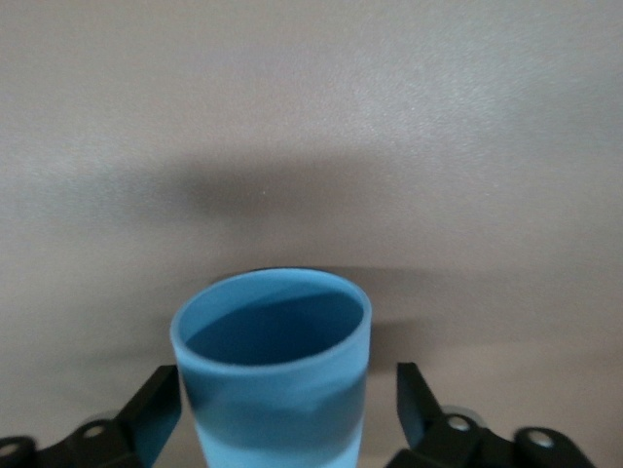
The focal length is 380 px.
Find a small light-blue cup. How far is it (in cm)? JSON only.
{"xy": [271, 343], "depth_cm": 18.0}
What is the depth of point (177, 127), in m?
0.167
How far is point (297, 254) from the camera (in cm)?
17.8
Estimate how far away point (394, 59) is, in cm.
15.6
